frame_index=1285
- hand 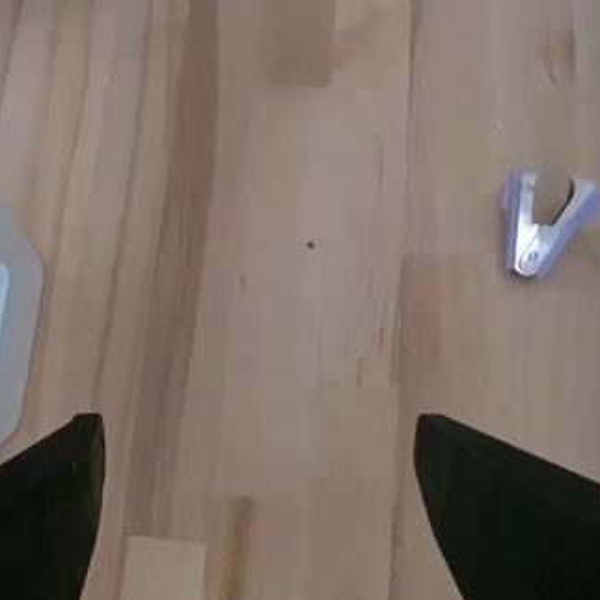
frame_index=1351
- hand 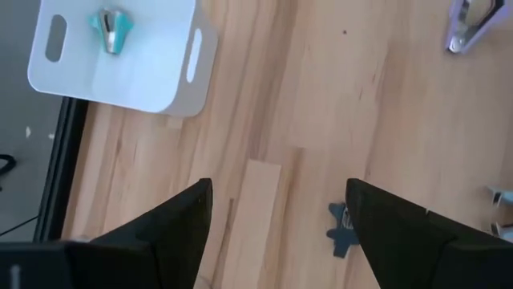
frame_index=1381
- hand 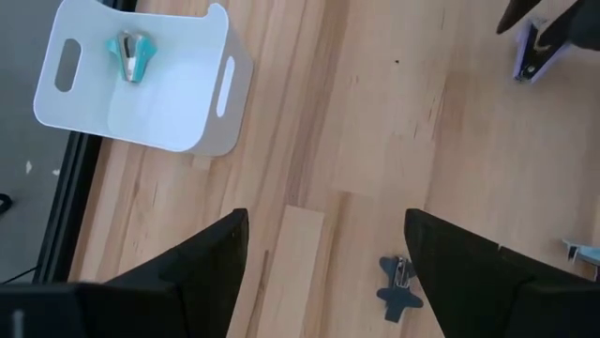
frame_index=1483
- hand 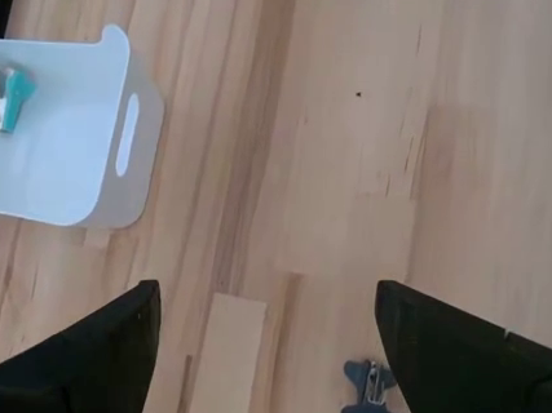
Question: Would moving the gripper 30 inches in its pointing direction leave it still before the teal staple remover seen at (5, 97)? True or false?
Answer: False

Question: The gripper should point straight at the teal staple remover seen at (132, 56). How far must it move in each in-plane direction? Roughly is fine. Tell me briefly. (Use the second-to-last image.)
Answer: 8 inches to the left and 2 inches up, then it's aligned.

